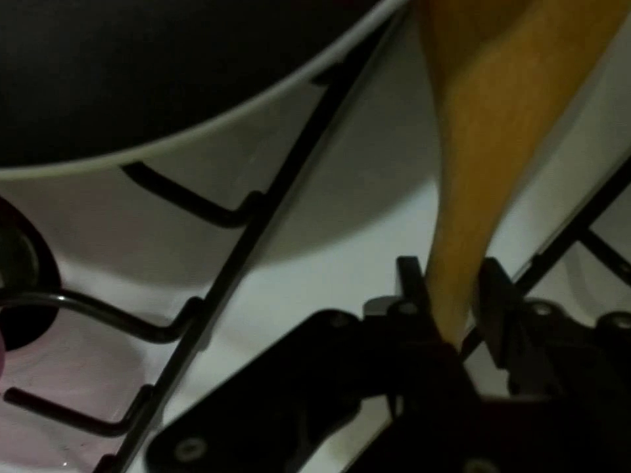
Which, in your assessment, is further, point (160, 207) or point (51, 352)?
point (51, 352)

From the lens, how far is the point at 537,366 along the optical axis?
10.4 cm

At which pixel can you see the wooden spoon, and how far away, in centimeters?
(498,118), 13.8 centimeters

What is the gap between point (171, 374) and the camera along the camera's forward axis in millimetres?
228

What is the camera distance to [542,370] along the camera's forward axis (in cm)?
10.1

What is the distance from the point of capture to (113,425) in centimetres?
21.2

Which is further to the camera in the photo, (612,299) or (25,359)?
(25,359)

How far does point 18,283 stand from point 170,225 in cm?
8.3

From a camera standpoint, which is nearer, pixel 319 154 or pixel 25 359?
pixel 319 154

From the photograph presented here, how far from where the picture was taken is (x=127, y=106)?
0.372 feet

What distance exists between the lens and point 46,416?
205mm

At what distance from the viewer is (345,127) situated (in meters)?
0.179

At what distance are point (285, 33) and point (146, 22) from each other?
0.042 metres

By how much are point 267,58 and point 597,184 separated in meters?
0.145

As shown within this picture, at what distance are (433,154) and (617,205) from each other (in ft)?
0.288

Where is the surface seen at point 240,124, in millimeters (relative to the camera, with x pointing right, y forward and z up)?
(-28, 189, 43)

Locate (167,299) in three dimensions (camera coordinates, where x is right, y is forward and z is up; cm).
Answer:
(-6.8, 23.0, -2.9)

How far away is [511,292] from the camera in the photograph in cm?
13.5
